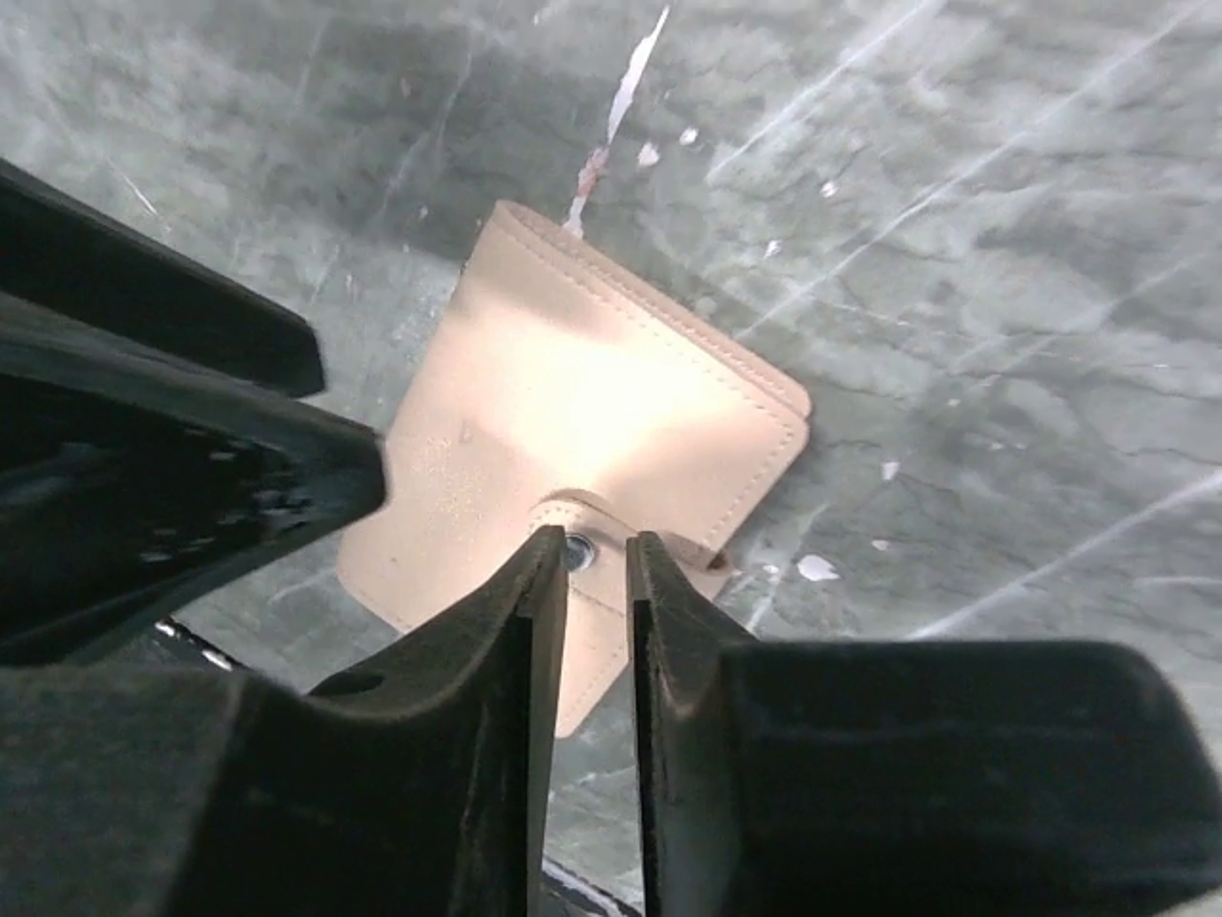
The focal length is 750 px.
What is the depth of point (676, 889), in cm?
6.7
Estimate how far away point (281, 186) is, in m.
0.173
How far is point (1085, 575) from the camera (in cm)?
15.5
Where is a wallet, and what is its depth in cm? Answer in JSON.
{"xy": [575, 402], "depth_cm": 15.5}
